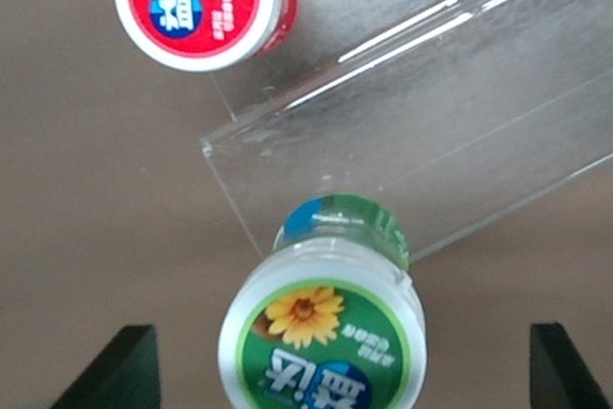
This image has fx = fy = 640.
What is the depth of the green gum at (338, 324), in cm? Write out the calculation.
Physical size ≈ 5.2 cm
Edge pixels: (223, 324), (424, 324)
Size in pixels = 424 - 223 = 201 px
Depth = focal length · physical size / size in pixels = 640 · 5.2 / 201 = 16.6 cm
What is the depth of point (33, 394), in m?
0.41
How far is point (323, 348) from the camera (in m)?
0.16
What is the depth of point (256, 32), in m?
0.22
